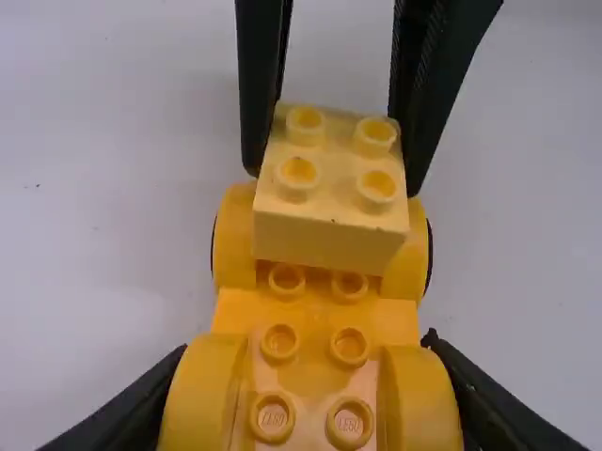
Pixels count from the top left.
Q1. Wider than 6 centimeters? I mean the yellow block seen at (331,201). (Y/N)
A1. N

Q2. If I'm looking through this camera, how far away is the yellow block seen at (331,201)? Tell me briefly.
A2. Looking through the camera, the yellow block seen at (331,201) is about 0.08 meters away.

